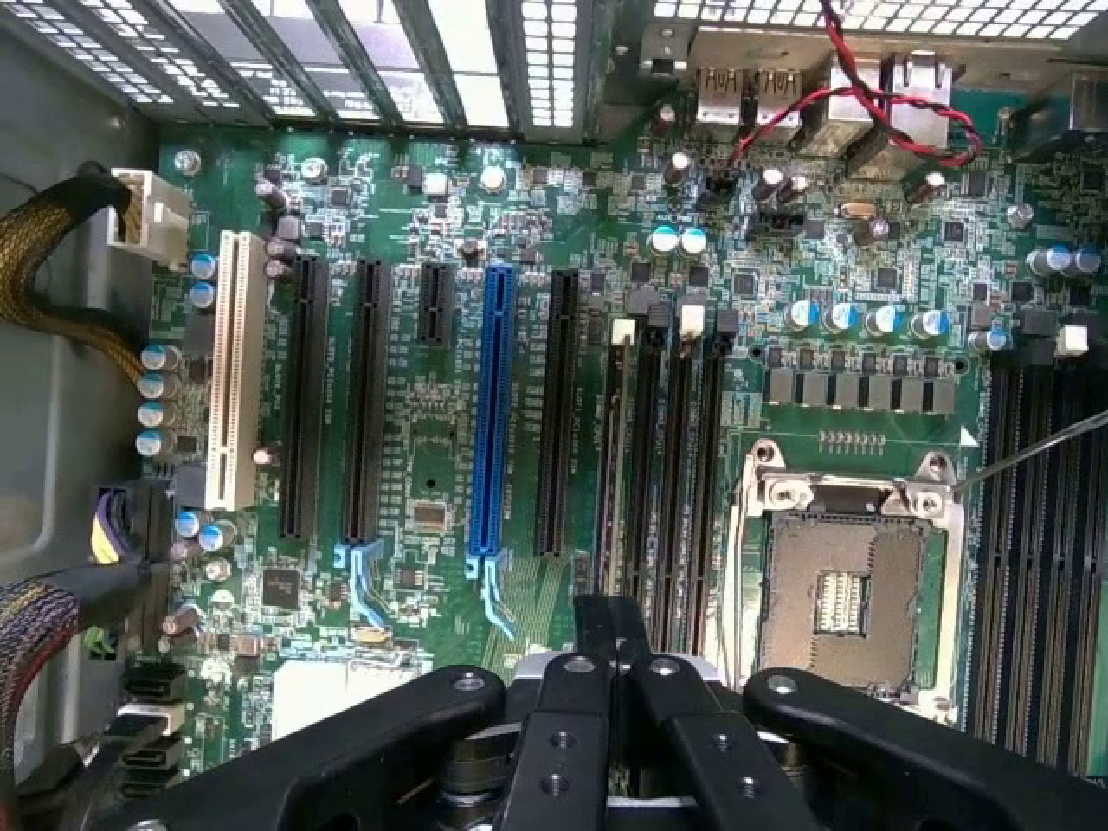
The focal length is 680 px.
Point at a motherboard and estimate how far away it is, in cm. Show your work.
Position in the image: (471, 385)
Opposite edges: (142, 452), (989, 408)
Span in pixels = sqrt((989 - 142)^2 + (452 - 408)^2) = 848 px
Physical span ≈ 27.2 cm
Distance from the camera = focal length * physical span / span in pixels = 680 * 27.2 / 848 = 21.8 cm
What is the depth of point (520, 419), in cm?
22.2
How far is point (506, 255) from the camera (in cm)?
22.1
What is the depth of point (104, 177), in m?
0.17
